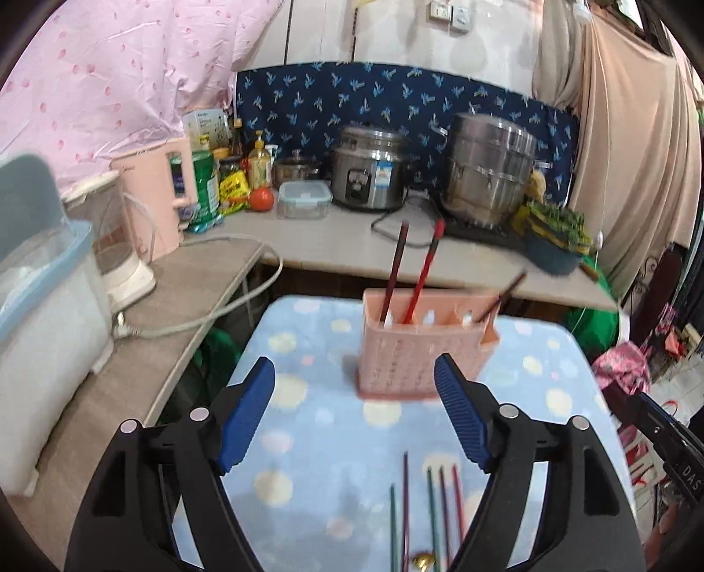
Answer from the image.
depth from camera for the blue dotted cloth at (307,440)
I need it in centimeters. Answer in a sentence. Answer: The depth of the blue dotted cloth at (307,440) is 29.9 centimeters.
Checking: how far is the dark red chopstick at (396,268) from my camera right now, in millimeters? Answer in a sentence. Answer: The distance from the camera to the dark red chopstick at (396,268) is 316 millimeters.
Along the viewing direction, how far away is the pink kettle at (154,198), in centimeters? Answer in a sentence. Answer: From the lens, the pink kettle at (154,198) is about 42.3 centimeters away.
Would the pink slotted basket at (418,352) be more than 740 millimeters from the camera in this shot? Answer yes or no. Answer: No
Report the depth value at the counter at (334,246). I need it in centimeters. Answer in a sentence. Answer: In this image, the depth of the counter at (334,246) is roughly 63.7 centimeters.
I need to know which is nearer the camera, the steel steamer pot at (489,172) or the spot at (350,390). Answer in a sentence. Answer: Between the steel steamer pot at (489,172) and the spot at (350,390), the lens is nearest to the spot at (350,390).
